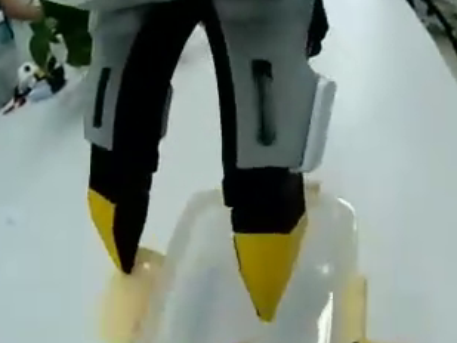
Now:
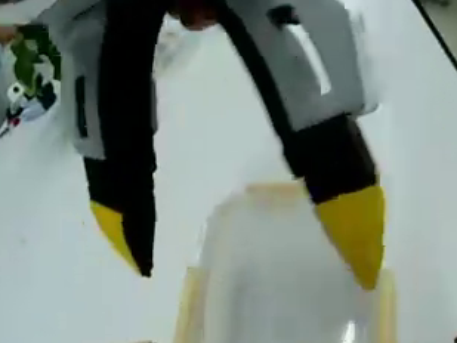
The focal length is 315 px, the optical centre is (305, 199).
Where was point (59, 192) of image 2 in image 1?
[54, 174]
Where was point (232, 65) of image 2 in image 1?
hidden
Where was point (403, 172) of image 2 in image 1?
[404, 192]
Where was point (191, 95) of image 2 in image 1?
[199, 96]
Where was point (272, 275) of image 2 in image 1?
hidden
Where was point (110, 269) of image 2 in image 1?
[94, 256]
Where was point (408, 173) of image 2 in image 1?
[410, 194]
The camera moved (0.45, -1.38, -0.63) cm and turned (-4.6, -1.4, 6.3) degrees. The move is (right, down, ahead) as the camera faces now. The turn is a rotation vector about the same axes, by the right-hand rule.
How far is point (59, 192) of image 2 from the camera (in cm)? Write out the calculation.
In image 1: (54, 174)
Lens distortion: too large to triangulate
Depth ≈ 35.3 cm
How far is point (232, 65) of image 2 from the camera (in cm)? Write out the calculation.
In image 1: hidden, so can't triangulate
Depth ≈ 44.7 cm
